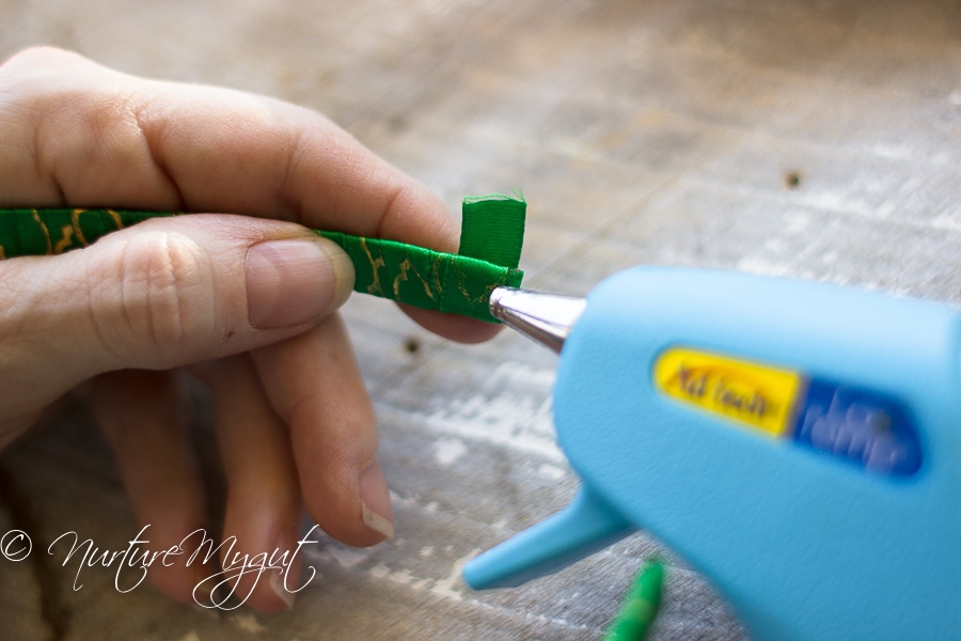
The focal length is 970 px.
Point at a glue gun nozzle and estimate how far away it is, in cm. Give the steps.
Pixel: (537, 314)
Endpoints: (490, 302), (576, 322)
Size in the image = sqrt((576 - 490)^2 + (322 - 302)^2) = 88 px
True size: about 1.4 cm
Distance = focal length * true size / size in the image = 970 * 1.4 / 88 = 15.4 cm
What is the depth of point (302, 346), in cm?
19.7
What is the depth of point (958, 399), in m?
0.123
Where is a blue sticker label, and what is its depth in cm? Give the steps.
Pixel: (857, 427)
Endpoints: (798, 403), (920, 455)
Size in the image = sqrt((920 - 798)^2 + (455 - 403)^2) = 133 px
True size: about 1.7 cm
Distance = focal length * true size / size in the image = 970 * 1.7 / 133 = 12.4 cm
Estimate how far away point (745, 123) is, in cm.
21.7
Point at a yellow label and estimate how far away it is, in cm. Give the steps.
Pixel: (729, 388)
Endpoints: (655, 366), (792, 406)
Size in the image = sqrt((792 - 655)^2 + (406 - 366)^2) = 143 px
True size: about 2.0 cm
Distance = focal length * true size / size in the image = 970 * 2.0 / 143 = 13.6 cm
